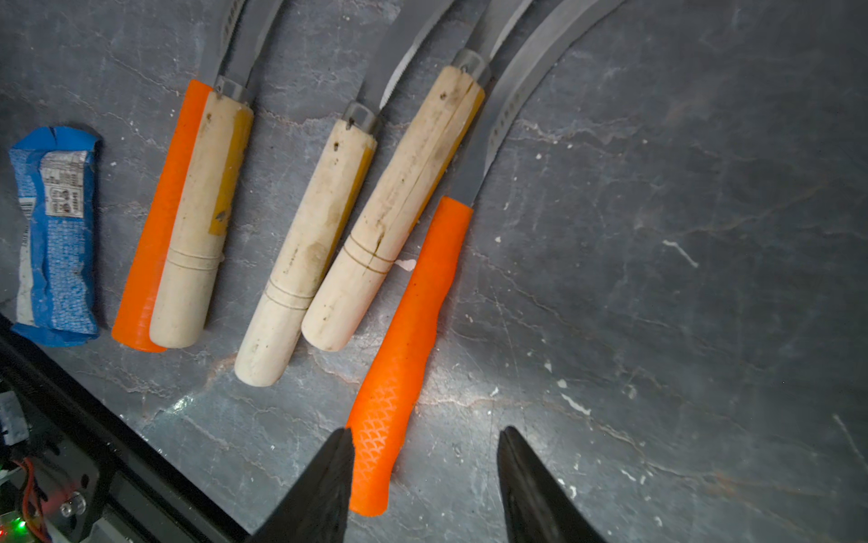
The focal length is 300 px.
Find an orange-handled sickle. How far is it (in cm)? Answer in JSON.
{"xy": [390, 391], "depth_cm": 13.7}
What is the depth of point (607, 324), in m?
0.130
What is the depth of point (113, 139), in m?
0.193
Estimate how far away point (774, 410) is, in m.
0.118
